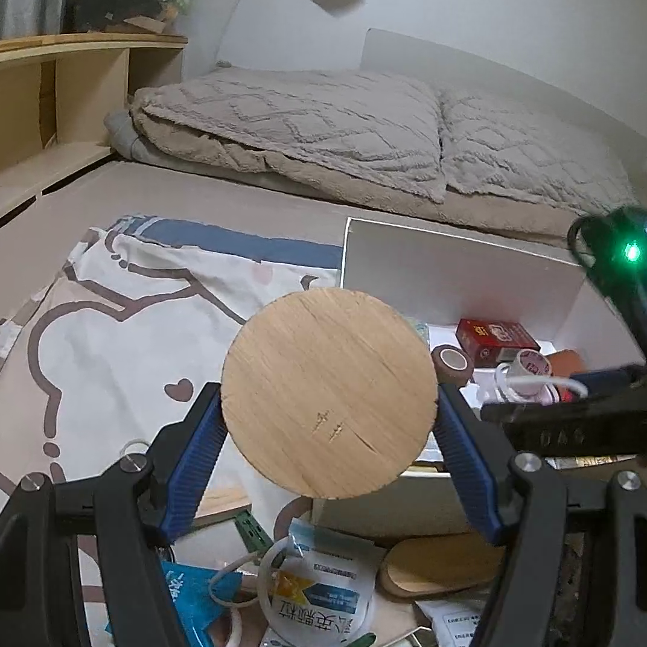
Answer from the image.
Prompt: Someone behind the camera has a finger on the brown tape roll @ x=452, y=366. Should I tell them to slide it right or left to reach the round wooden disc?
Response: left

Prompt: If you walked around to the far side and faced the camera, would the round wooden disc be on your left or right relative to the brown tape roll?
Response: right

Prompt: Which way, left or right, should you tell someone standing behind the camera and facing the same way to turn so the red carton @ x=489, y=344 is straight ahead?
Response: right

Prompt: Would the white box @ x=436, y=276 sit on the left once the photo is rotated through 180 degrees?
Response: yes

